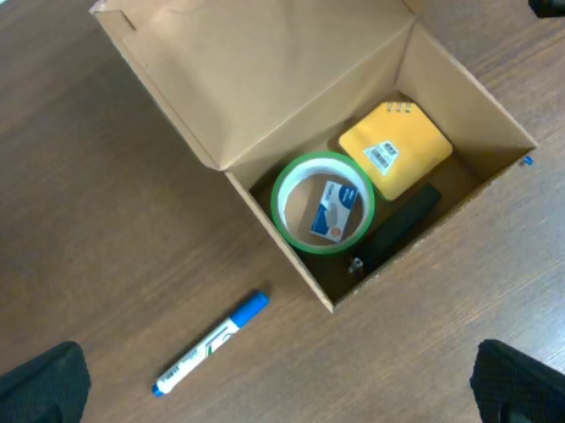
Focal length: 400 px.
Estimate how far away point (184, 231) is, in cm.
40.6
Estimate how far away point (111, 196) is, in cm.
42.1
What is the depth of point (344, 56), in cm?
30.5
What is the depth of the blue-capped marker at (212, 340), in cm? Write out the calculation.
Real size ≈ 13.8 cm
Endpoints: (154, 393), (264, 295)
Size in the image = √((264 − 154)² + (393 − 295)²) = 147 px
Depth = focal length × real size / size in the image = 400 × 13.8 / 147 = 37.6 cm
